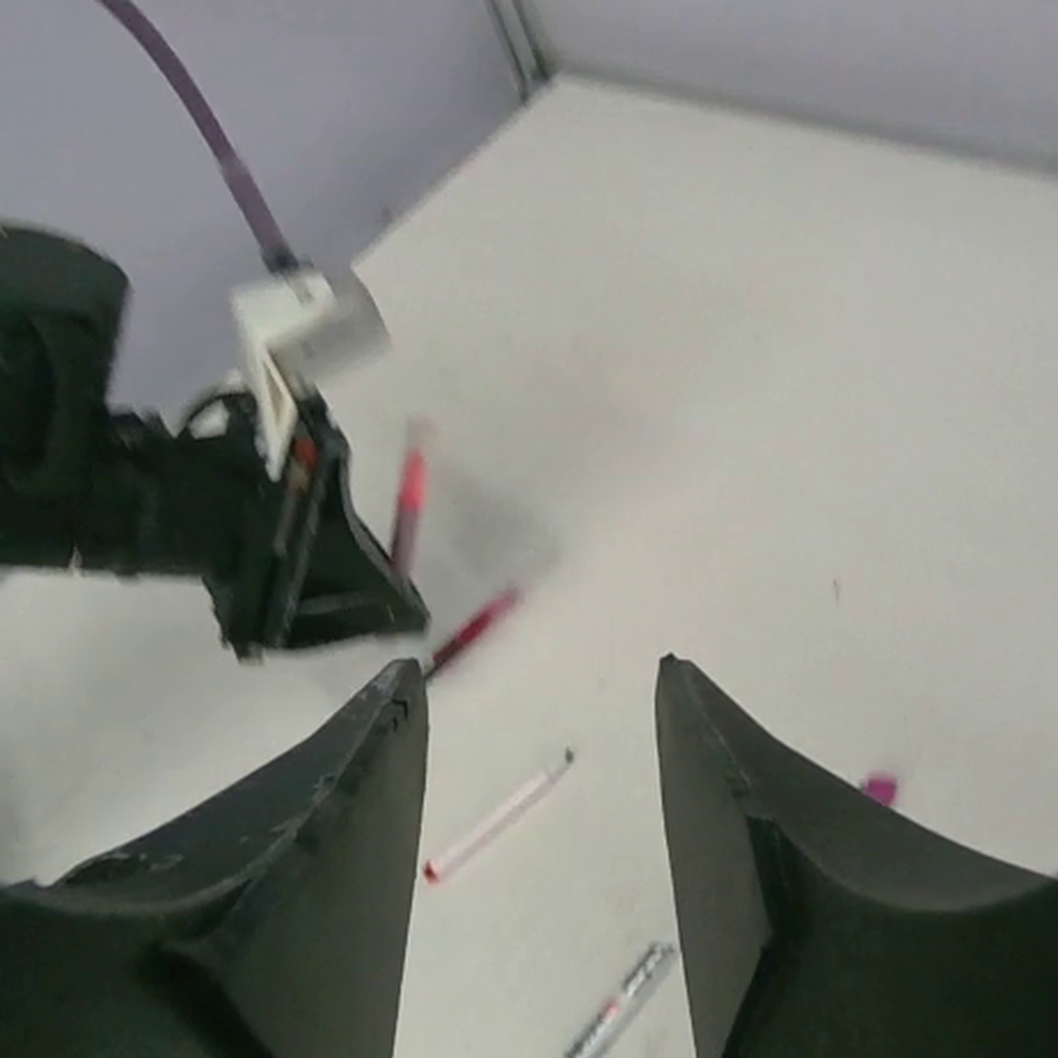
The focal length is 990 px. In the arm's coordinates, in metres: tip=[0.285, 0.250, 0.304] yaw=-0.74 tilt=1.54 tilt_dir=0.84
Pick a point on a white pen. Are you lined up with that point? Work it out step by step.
White pen: pixel (603, 1031)
Going straight down, the gripper lands at: (812, 1056)
Gap right in the picture ≈ -0.079 m
Gap up in the picture ≈ 0.014 m
Picture right, in the arm's axes = (cos(yaw), sin(yaw)) = (cos(-0.74), sin(-0.74)) = (0.738, -0.674)
Picture up, in the arm's axes = (-sin(yaw), cos(yaw)) = (0.674, 0.738)
Move = gap right × picture right + gap up × picture up = -0.079 × (0.738, -0.674) + 0.014 × (0.674, 0.738) = (-0.049, 0.064) m
Goal = tip + move = (0.285, 0.250) + (-0.049, 0.064) = (0.236, 0.314) m
Length of the move = √((-0.049)² + 0.064²) = 0.081 m
Lined up (within 0.02 m)? 0.081 ≥ 0.02, so no
